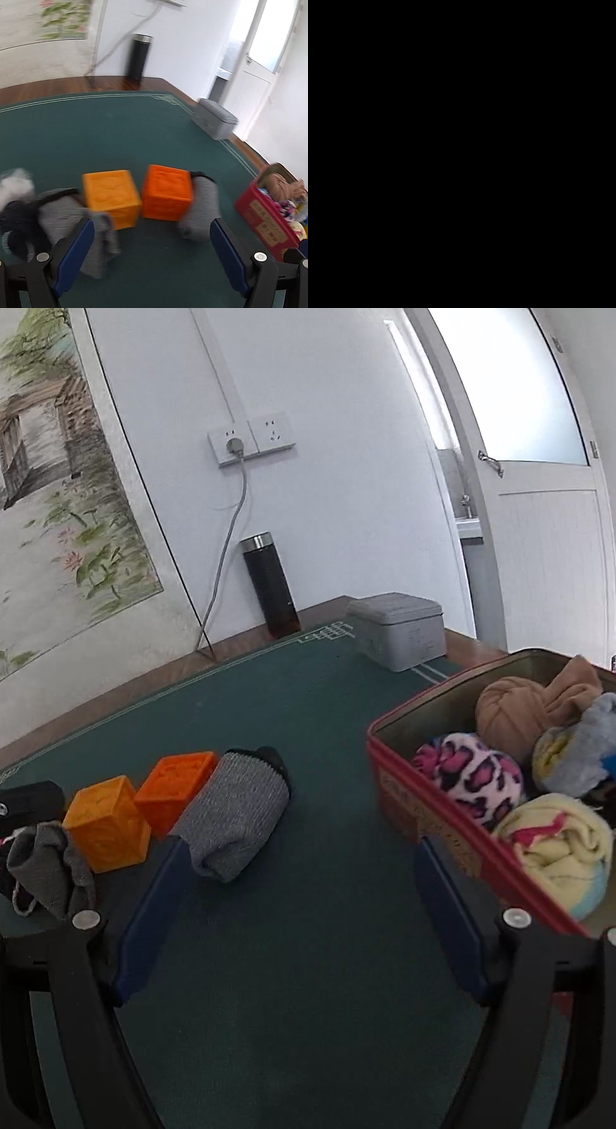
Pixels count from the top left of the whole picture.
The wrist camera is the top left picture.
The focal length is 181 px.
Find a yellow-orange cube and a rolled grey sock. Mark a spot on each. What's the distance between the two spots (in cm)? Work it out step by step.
Yellow-orange cube: pixel (110, 197), depth ≈ 19.2 cm
Rolled grey sock: pixel (200, 208), depth ≈ 20.2 cm
Offset in the image plane ≈ 10.2 cm
Depth offset = 20.2 - 19.2 = 1.0 cm
Total distance = √(offset in the image plane² + depth offset²) = √(10.2² + 1.0²) = 10.2 cm
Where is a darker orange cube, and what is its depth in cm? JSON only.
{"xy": [166, 192], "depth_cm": 21.7}
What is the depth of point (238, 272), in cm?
6.6
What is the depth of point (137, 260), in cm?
19.8
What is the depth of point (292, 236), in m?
0.21
